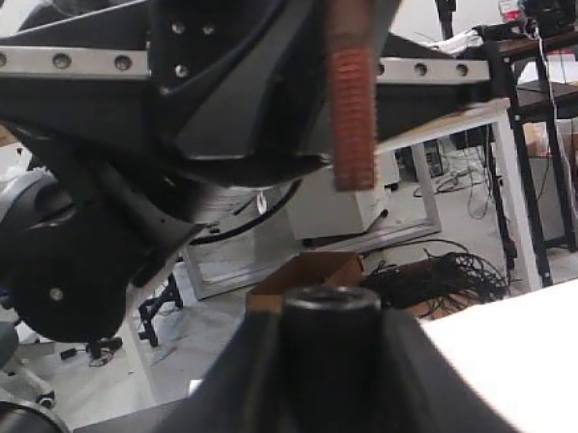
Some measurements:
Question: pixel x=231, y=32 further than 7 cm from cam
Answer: yes

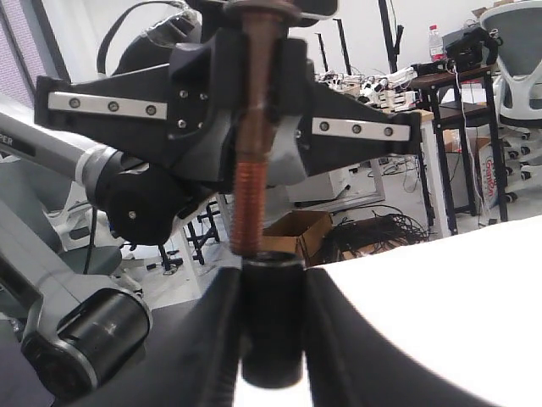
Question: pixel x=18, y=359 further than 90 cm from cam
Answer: no

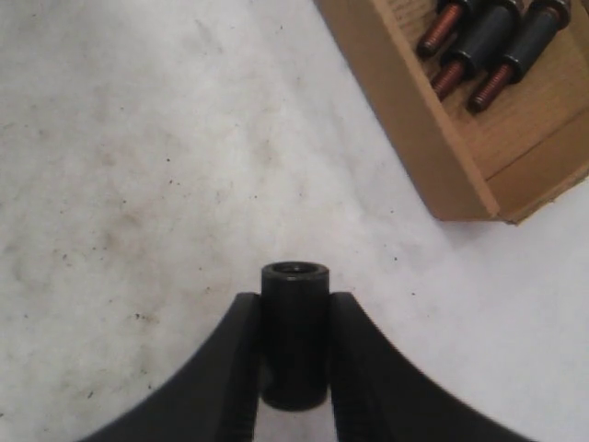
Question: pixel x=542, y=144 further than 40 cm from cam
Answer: no

